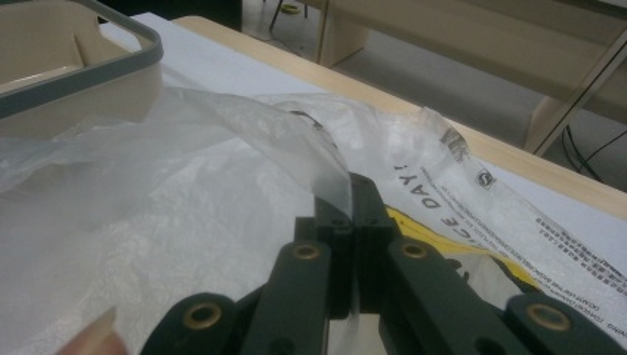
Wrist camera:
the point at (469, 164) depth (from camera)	297 millimeters
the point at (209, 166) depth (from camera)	309 millimeters
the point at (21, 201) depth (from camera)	256 millimeters
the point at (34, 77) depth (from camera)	380 millimeters
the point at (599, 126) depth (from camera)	1593 millimeters
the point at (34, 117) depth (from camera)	238 millimeters
